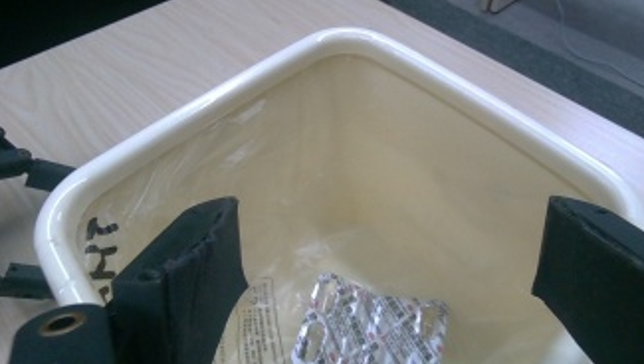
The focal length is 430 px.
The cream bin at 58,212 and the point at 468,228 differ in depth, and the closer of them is the cream bin at 58,212.
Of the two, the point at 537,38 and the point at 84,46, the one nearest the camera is the point at 84,46.
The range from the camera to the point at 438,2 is 1678mm.
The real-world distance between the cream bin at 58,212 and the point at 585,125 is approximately 390mm.
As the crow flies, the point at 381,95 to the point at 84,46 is 380mm.
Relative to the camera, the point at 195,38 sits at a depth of 458mm.
